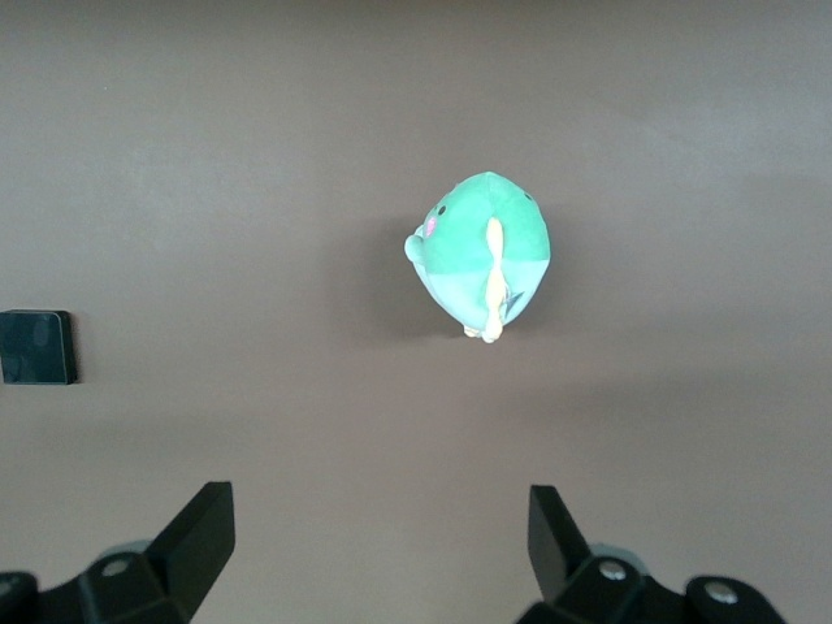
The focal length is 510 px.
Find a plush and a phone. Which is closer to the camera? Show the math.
Plush: pixel (485, 255), depth ≈ 37.5 cm
Phone: pixel (34, 346), depth ≈ 55.5 cm
Comparison: 37.5 < 55.5
Closer: plush
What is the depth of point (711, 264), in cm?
54.6
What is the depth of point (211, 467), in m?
0.587
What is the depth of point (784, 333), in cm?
55.5
